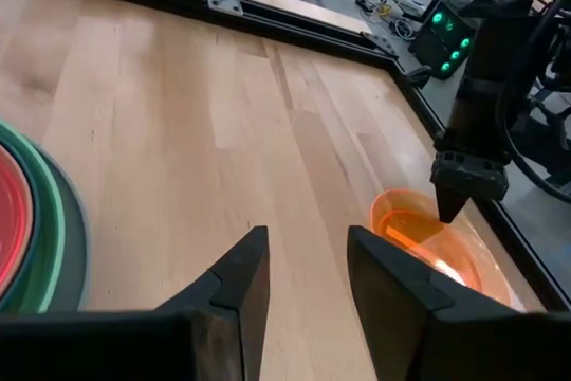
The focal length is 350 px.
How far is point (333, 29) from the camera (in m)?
0.58
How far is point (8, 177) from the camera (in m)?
0.20
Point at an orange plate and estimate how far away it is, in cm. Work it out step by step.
Location: (433, 242)
Endpoints: (375, 198), (502, 272)
Size in the image = sqrt((502 - 375)**2 + (272 - 198)**2) = 147 px
True size ~ 15.9 cm
Depth = focal length * true size / size in the image = 350 * 15.9 / 147 = 37.9 cm
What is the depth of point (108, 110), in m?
0.31
